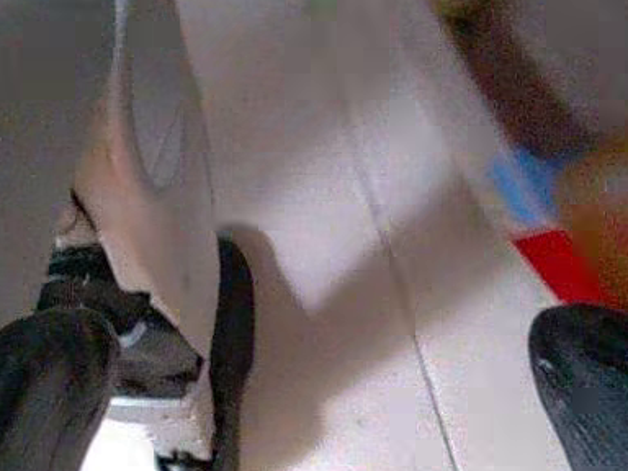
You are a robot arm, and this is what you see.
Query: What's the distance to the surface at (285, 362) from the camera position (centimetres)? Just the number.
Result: 56
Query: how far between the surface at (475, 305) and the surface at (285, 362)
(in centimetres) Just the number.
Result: 17
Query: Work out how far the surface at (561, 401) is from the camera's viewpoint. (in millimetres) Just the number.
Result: 90
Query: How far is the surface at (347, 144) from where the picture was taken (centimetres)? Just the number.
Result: 60
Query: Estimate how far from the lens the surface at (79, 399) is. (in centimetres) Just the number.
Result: 8
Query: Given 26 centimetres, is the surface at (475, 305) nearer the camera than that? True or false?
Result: false
